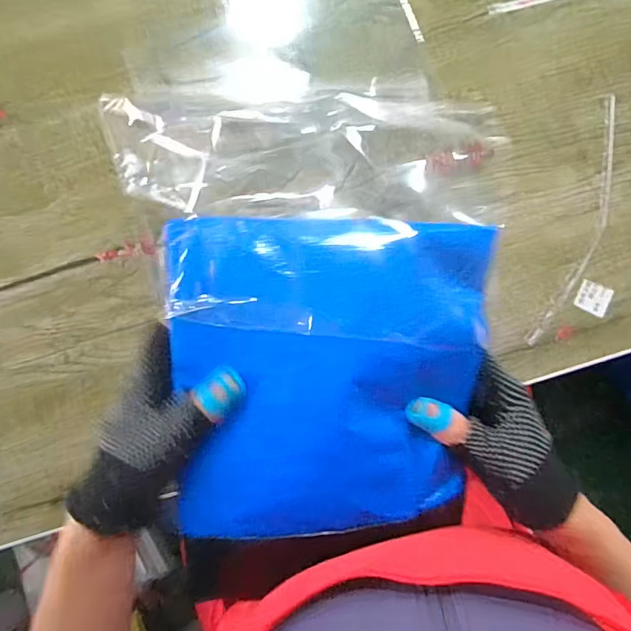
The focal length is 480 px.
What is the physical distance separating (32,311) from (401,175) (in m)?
0.350

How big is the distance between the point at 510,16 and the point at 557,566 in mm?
457

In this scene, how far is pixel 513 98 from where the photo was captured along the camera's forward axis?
1.406 feet

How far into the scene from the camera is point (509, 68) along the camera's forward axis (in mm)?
430

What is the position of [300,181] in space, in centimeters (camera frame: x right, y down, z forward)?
(-1.2, -11.9, 42.3)

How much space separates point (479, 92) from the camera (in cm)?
42.8

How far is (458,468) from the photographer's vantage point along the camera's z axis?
12.17 inches

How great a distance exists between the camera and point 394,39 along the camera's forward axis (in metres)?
0.437

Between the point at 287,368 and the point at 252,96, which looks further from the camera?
the point at 252,96

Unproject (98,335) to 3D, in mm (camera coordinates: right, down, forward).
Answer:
(-191, 18, 436)

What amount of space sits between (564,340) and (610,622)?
244 millimetres

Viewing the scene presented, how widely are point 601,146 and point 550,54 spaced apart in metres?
0.099

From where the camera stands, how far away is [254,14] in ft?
1.461

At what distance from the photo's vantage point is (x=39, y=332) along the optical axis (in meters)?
0.434

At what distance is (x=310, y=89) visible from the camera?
433mm

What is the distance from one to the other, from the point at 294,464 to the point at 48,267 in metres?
0.301

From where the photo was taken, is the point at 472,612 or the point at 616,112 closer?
the point at 472,612

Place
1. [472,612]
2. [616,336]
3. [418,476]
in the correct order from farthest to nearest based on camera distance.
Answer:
[616,336]
[418,476]
[472,612]

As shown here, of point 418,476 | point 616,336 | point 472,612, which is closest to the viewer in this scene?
point 472,612

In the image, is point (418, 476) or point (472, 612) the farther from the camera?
point (418, 476)

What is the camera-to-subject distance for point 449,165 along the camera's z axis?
426 millimetres

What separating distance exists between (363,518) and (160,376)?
15.7 cm

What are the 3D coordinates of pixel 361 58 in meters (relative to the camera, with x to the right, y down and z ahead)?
(0.044, -0.239, 0.439)
